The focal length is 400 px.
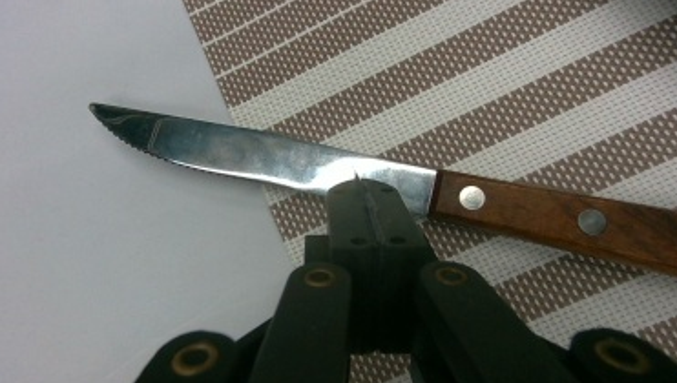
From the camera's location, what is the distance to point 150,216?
0.412ft

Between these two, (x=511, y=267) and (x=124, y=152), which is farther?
(x=124, y=152)

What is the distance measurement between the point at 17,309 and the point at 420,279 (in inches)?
5.37

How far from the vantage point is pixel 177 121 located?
12.2 cm

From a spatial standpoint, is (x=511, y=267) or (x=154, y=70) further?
(x=154, y=70)

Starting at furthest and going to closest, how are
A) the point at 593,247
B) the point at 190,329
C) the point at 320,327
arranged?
1. the point at 190,329
2. the point at 593,247
3. the point at 320,327

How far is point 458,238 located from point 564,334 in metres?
0.04

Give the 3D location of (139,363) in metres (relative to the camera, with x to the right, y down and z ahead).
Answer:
(-0.060, 0.052, 0.119)

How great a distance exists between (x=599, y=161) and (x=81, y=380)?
0.16m

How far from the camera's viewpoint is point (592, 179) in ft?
0.35

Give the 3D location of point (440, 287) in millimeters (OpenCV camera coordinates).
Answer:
(16, 15, 64)

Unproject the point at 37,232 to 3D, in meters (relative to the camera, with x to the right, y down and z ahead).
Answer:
(-0.102, 0.014, 0.131)

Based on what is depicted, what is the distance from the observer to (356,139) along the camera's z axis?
11.8 cm

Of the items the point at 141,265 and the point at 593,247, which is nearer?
the point at 593,247

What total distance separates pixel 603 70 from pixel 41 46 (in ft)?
0.62

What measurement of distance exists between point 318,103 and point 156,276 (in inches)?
2.91

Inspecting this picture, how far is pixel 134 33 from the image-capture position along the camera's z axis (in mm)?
137

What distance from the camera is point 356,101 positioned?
0.395 ft

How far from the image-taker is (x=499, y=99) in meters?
0.11

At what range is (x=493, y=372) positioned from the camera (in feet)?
0.16

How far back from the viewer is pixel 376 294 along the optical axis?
0.07 meters

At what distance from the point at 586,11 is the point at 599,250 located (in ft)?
0.23

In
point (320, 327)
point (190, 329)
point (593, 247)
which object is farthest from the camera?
point (190, 329)
